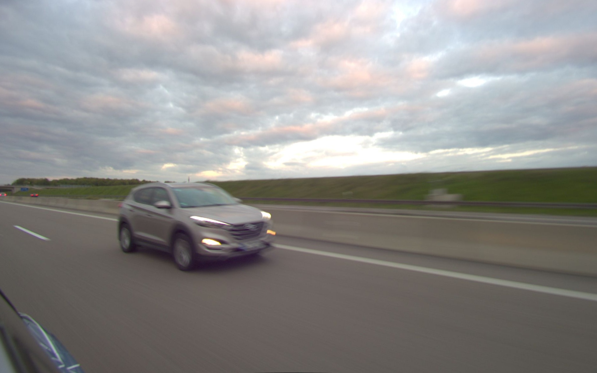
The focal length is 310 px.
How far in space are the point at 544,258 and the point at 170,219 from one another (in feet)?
27.4

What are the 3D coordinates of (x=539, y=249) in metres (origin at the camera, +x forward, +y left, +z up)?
(5.47, -4.33, -1.10)

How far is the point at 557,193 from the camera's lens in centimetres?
2260

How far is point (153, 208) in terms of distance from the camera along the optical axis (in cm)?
835

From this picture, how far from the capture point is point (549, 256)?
5.33 metres

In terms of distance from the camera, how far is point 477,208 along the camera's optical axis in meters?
24.2

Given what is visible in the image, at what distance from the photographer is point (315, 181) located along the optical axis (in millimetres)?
40806

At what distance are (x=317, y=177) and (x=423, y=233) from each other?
34.9m

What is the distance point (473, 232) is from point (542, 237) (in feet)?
3.50

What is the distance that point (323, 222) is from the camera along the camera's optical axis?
866 centimetres

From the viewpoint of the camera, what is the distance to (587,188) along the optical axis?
22.0 metres

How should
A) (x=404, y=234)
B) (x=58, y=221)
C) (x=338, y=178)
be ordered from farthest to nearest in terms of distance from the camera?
(x=338, y=178) → (x=58, y=221) → (x=404, y=234)

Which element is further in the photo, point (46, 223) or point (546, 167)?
point (546, 167)

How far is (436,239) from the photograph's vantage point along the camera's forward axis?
663 cm

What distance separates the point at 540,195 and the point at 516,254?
73.7 ft

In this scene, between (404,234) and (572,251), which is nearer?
(572,251)

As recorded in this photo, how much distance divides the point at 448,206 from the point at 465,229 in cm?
2322

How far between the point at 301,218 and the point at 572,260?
236 inches

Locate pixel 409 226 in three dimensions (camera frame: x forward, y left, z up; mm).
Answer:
(7019, -2620, -896)

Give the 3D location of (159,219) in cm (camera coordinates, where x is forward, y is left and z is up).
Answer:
(838, 362, -91)

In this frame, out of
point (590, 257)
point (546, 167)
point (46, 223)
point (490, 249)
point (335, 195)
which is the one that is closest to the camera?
point (590, 257)

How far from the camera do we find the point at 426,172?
31.9 metres

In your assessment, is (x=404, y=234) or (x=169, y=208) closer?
(x=404, y=234)
